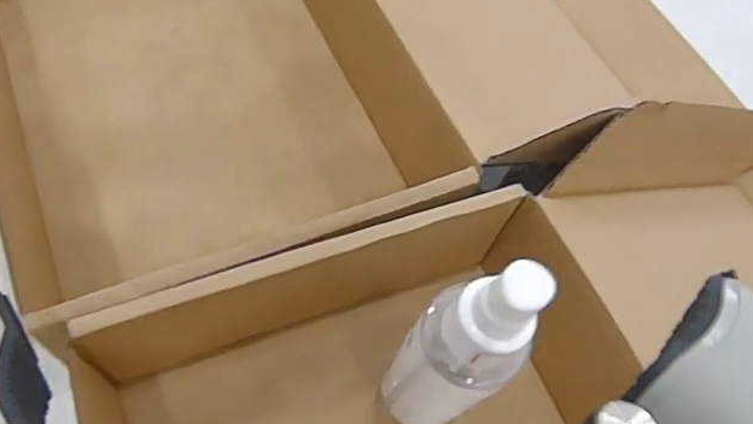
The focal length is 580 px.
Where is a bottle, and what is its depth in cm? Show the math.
Pixel: (468, 346)
Endpoints: (431, 303), (507, 380)
Apparent size = √((507 − 431)² + (380 − 303)²) = 108 px
Physical size ≈ 3.7 cm
Distance from the camera = focal length × physical size / apparent size = 580 × 3.7 / 108 = 19.9 cm
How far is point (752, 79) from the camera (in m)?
1.28
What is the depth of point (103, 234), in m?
0.32
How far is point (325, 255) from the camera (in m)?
0.25
